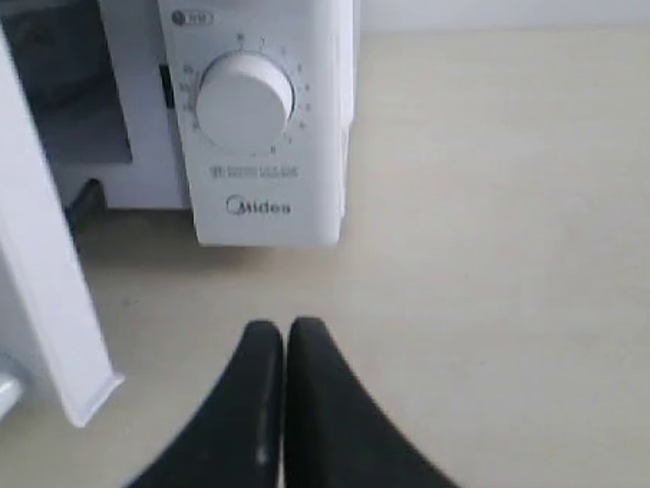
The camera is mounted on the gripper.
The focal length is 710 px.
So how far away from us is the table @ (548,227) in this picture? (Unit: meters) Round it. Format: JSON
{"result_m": 0.43}
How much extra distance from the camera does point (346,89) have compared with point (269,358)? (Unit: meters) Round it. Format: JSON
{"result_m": 0.28}
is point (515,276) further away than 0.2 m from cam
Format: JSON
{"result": true}
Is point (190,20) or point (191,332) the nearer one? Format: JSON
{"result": "point (190,20)"}
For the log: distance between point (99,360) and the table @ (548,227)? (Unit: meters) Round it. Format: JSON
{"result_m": 0.27}
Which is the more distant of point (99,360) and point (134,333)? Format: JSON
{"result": "point (134,333)"}
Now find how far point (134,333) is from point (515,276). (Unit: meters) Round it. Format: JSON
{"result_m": 0.21}
